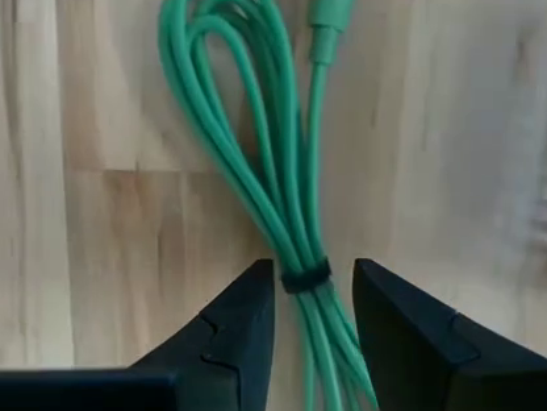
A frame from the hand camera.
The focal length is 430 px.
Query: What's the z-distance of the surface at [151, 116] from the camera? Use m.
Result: approx. 0.111m
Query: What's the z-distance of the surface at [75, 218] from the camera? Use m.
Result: approx. 0.114m
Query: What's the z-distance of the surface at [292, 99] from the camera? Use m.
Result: approx. 0.107m
